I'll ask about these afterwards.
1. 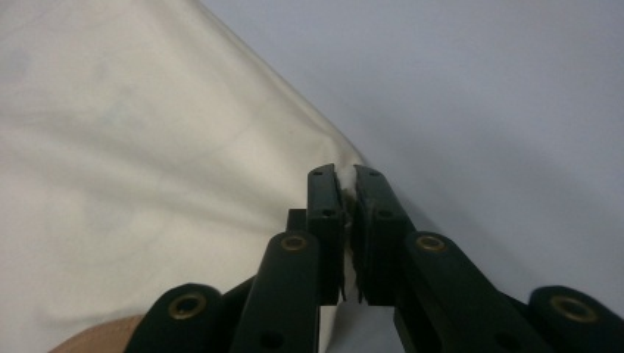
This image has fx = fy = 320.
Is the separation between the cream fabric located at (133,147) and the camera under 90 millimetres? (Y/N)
N

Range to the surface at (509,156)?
124 millimetres

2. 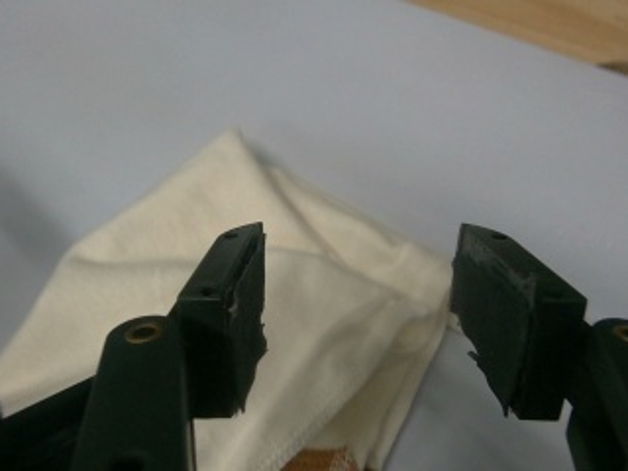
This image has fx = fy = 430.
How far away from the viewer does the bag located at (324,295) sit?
124 millimetres

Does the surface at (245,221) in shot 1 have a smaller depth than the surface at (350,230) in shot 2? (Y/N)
Y

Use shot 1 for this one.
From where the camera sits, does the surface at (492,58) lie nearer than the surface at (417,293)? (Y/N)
N

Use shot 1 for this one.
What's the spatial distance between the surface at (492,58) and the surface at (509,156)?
48 millimetres

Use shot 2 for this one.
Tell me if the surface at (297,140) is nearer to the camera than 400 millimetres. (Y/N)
Y

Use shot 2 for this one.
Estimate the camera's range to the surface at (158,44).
266 millimetres

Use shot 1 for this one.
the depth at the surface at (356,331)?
106 millimetres

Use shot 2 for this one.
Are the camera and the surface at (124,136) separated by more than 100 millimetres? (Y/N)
Y

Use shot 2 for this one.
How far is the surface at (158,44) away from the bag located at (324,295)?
222 millimetres

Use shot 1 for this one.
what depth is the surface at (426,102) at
136 millimetres

